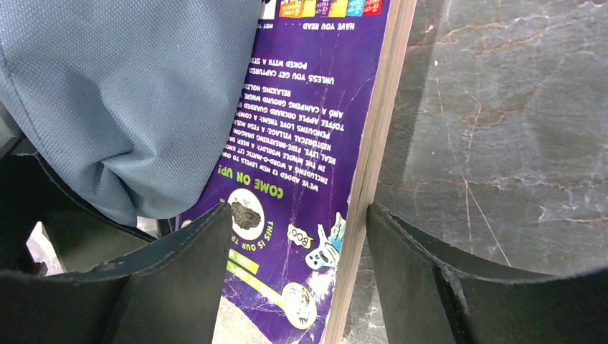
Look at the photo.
- Give the lateral move that would center the gripper on the book at (x=294, y=178).
- 0.2cm left
- Ignoring left-right and up-down, how far ahead of the fingers along the approach axis is the book at (x=294, y=178)?
- ~1.0cm
